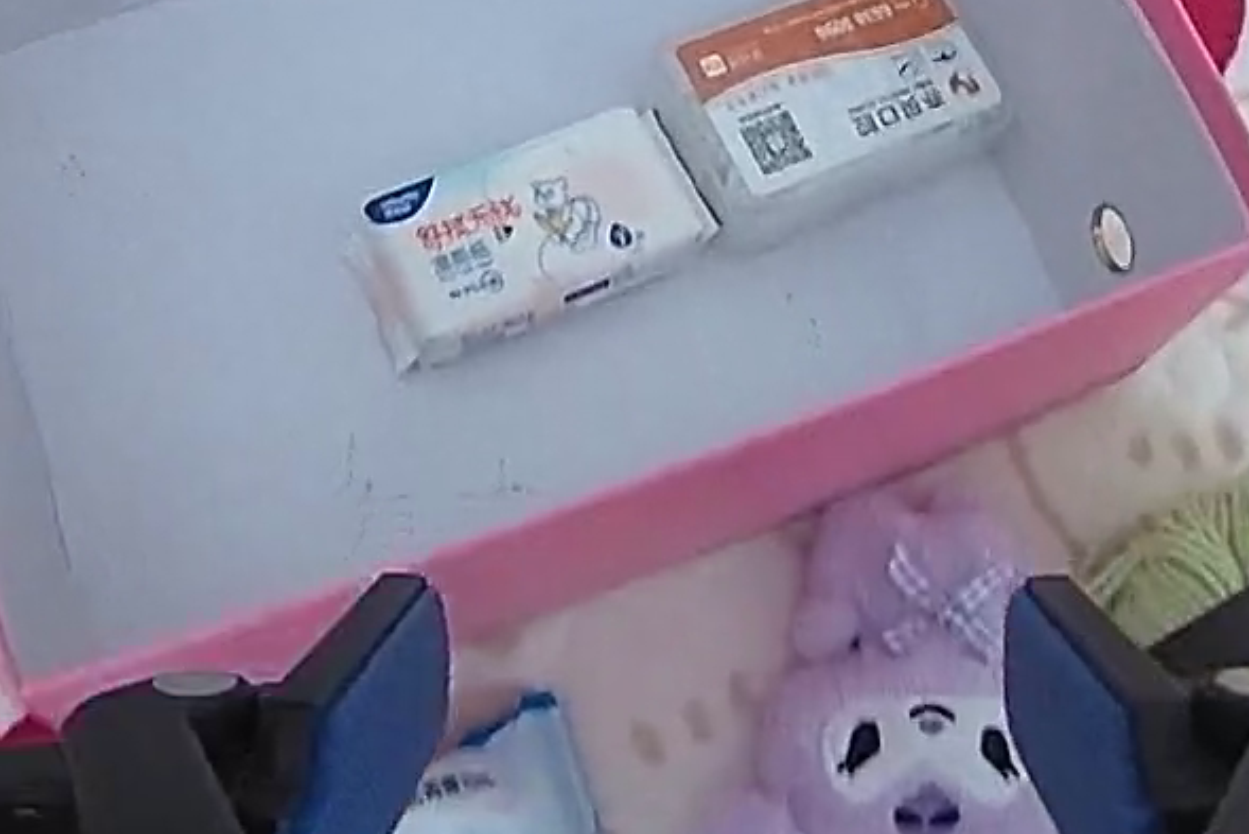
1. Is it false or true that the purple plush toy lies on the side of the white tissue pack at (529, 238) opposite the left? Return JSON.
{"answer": "true"}
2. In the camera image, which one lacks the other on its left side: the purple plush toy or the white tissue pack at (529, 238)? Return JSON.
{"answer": "the white tissue pack"}
